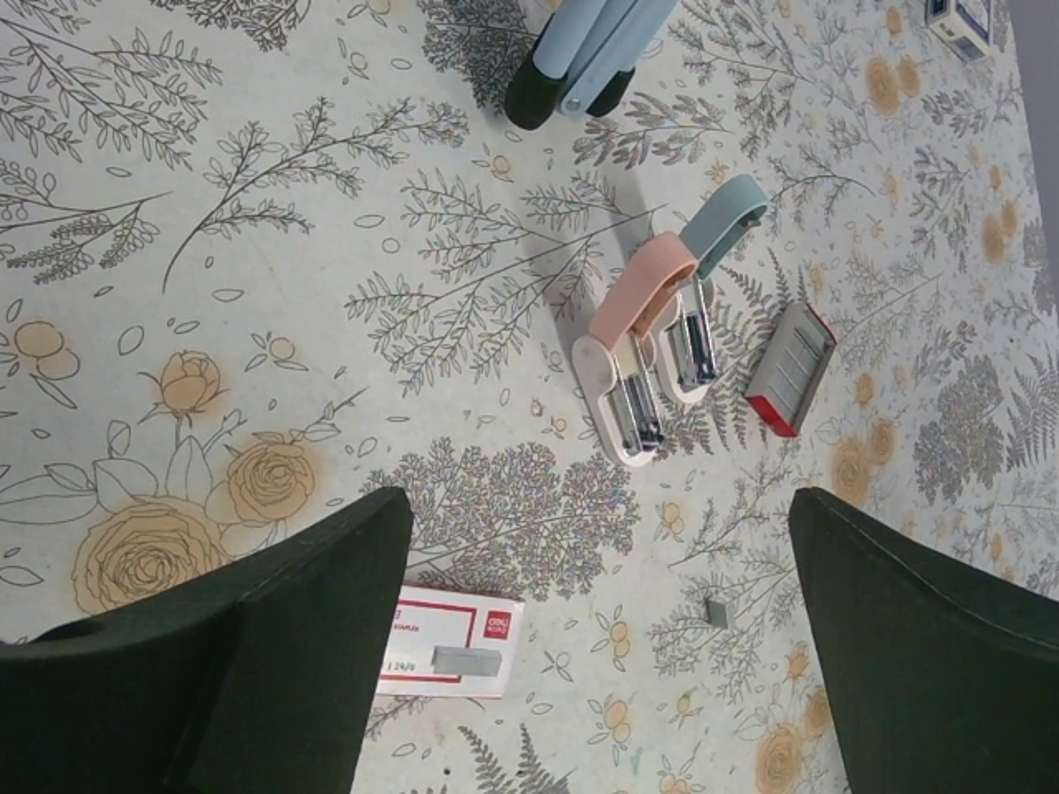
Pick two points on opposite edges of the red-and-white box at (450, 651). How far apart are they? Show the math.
Real span ≈ 3.6 cm
Edges: (444, 696), (458, 594)
Span in pixels = √((458 − 444)² + (696 − 594)²) = 103 px
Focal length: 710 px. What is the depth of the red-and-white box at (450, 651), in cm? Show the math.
Distance from the camera = focal length × real span ÷ span in pixels = 710 × 3.6 ÷ 103 = 24.8 cm
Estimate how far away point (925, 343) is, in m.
0.51
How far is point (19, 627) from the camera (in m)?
0.19
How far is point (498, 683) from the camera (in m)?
0.27
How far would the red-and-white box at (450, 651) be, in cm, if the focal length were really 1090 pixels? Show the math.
Distance from the camera = focal length × real span ÷ span in pixels = 1090 × 3.6 ÷ 103 = 38.1 cm
